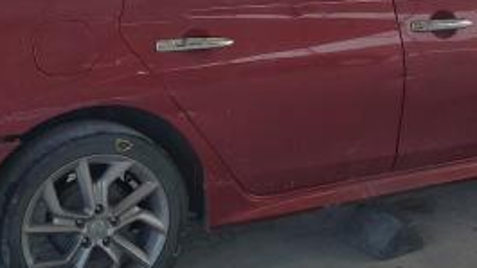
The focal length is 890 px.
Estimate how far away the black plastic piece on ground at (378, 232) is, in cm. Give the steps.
Edges: (343, 229), (423, 238)
Actual size ≈ 33.8 cm
Size in pixels = √((423 − 343)² + (238 − 229)²) = 81 px
Depth = focal length × actual size ÷ size in pixels = 890 × 33.8 ÷ 81 = 371.4 cm
